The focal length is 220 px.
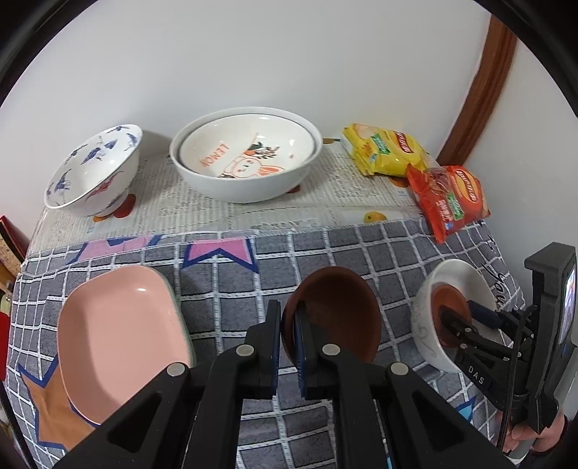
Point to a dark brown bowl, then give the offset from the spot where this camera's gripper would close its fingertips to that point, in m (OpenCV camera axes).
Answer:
[340,310], offset (0.034, 0.003, 0.002)

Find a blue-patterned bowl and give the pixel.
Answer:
(94, 170)

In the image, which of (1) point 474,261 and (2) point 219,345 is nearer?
(2) point 219,345

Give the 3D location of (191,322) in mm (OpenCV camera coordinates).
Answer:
(-90, 68, 190)

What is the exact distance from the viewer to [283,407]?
0.518 feet

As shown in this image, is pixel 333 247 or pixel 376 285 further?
pixel 333 247

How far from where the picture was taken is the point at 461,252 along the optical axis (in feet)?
0.90

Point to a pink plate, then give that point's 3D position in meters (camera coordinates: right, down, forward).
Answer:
[116, 343], at (-0.166, 0.090, 0.156)

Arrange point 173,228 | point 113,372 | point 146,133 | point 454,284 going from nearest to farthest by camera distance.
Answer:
point 113,372
point 454,284
point 173,228
point 146,133

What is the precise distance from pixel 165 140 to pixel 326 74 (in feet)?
0.98

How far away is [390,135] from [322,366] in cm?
39.4

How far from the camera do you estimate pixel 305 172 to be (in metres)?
0.24

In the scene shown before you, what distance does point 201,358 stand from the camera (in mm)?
172

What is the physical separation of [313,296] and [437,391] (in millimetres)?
202

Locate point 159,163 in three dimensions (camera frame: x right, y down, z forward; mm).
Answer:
(-216, -149, 315)

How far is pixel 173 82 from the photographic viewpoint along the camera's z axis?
0.23m

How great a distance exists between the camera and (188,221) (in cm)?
25.5

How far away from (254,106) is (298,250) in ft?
0.85

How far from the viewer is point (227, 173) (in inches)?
11.29

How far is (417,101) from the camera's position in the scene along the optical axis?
0.34 meters
